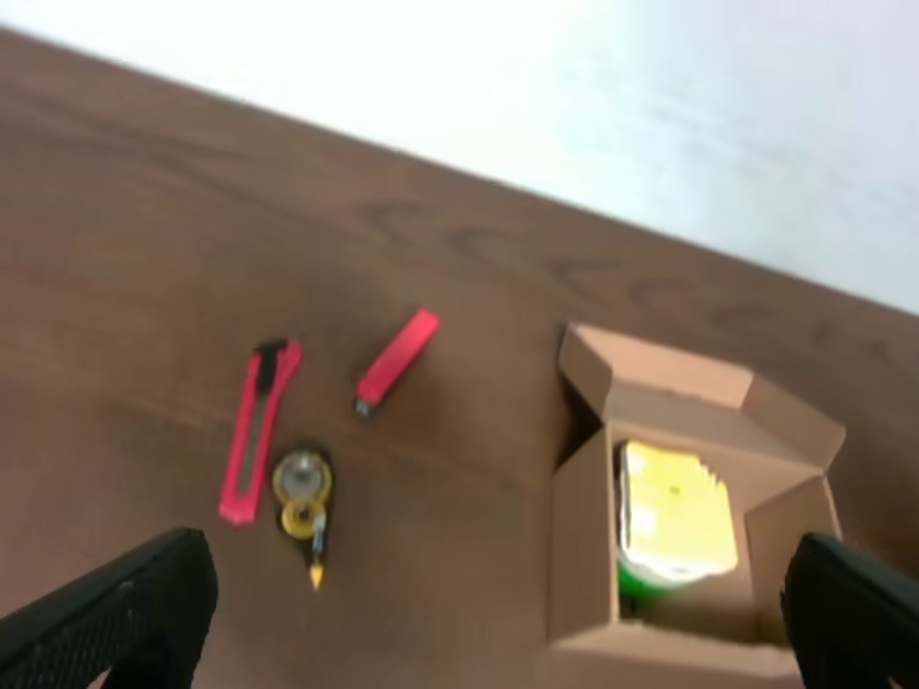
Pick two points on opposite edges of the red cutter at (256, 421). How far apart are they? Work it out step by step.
True size ≈ 14.2 cm
Edges: (228, 521), (280, 341)
Size in the image = sqrt((280 - 228)^2 + (521 - 341)^2) = 187 px
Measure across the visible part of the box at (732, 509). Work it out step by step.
True size ≈ 21.2 cm
Edges: (554, 485), (836, 523)
Size in the image = sqrt((836 - 554)^2 + (523 - 485)^2) = 285 px
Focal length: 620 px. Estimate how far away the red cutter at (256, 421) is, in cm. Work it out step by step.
Depth = focal length * true size / size in the image = 620 * 14.2 / 187 = 47.1 cm
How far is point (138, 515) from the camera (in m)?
0.406
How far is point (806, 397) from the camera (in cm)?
66.5
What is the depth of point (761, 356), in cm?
67.7
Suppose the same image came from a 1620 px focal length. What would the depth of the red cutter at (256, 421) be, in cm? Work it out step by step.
Depth = focal length * true size / size in the image = 1620 * 14.2 / 187 = 123.0 cm
